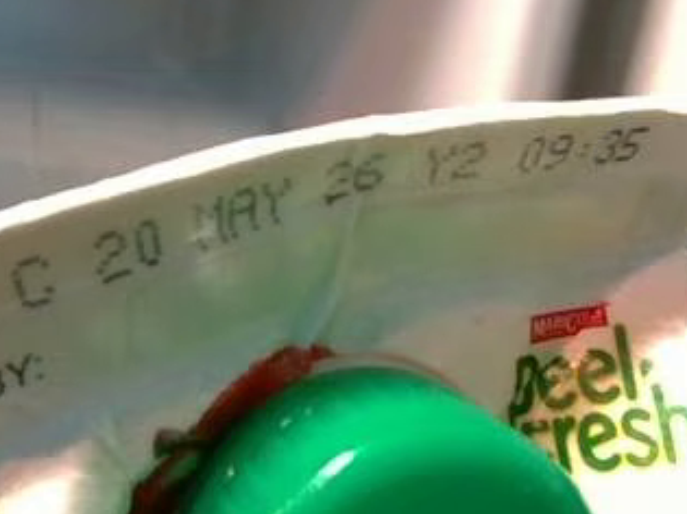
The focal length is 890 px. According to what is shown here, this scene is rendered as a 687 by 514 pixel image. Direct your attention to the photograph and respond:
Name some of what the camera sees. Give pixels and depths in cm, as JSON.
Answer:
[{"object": "small carton", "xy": [310, 336], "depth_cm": 7.0}]

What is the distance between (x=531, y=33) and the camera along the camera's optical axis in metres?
0.262

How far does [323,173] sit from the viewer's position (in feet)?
0.205

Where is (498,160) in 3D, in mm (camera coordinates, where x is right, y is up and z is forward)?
(12, 8, 69)

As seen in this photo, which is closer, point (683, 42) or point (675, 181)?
point (675, 181)

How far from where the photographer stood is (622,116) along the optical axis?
0.230 feet

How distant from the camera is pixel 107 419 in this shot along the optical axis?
2.46 inches

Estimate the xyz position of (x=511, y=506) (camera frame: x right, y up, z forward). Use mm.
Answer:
(11, -17, 65)

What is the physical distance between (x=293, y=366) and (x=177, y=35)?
1.570ft

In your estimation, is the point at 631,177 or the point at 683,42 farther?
the point at 683,42

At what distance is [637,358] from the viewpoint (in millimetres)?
80

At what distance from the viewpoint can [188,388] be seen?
6.5 cm

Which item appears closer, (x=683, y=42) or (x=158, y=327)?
(x=158, y=327)

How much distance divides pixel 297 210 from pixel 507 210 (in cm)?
1.9

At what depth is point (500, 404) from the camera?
0.081m

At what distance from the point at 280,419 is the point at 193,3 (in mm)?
485

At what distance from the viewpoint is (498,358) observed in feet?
0.262
